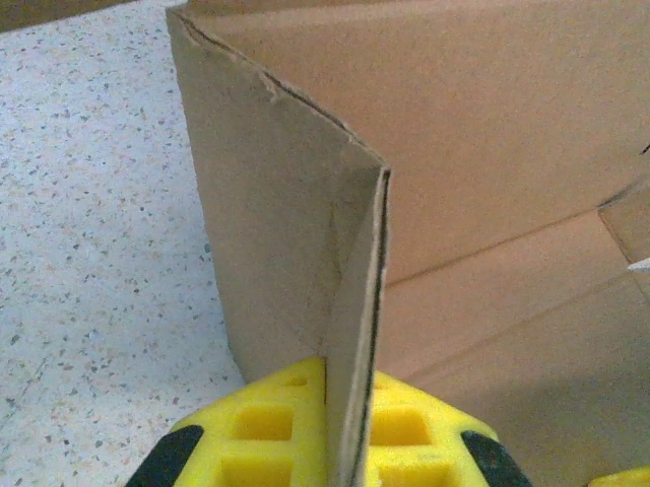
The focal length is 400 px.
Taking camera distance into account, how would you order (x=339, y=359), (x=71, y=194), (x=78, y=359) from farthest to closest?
(x=71, y=194), (x=78, y=359), (x=339, y=359)

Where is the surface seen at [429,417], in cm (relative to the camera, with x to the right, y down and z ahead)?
(1.7, 2.9, 6.6)

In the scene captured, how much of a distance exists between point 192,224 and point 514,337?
19.7 centimetres

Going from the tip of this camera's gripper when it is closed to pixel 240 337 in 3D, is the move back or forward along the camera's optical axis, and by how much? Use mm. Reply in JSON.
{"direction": "forward", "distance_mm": 73}

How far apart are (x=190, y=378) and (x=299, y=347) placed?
10.8cm

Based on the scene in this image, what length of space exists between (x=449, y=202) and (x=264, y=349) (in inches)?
4.34

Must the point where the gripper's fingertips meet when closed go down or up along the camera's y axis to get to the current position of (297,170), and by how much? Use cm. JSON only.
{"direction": "up", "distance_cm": 4.9}

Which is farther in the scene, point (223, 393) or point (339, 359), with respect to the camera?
point (223, 393)

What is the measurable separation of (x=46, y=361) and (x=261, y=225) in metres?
0.148

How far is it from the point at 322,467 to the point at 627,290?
0.937 ft

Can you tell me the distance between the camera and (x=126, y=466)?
172 millimetres

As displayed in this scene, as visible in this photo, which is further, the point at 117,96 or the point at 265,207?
the point at 117,96

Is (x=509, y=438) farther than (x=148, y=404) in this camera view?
Yes

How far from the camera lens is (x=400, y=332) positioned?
0.215 m

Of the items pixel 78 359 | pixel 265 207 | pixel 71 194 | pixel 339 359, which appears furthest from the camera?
pixel 71 194

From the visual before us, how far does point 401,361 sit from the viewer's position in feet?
0.694

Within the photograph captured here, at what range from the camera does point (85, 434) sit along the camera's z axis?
0.567ft

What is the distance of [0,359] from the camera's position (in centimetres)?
17.5

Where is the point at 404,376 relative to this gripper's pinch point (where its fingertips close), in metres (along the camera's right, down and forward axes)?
(0.041, 0.037, 0.117)

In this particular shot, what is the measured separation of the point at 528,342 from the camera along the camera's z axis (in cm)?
23.2

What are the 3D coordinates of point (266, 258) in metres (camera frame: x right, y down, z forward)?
(-0.015, 0.004, 0.105)

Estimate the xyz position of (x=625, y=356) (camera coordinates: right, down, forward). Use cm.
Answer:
(18.5, 7.0, 24.1)

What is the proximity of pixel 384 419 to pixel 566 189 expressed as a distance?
0.217 metres

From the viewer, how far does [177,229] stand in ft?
0.706

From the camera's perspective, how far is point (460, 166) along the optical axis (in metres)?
0.170

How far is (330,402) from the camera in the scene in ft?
0.231

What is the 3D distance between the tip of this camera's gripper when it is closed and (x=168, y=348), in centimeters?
12.8
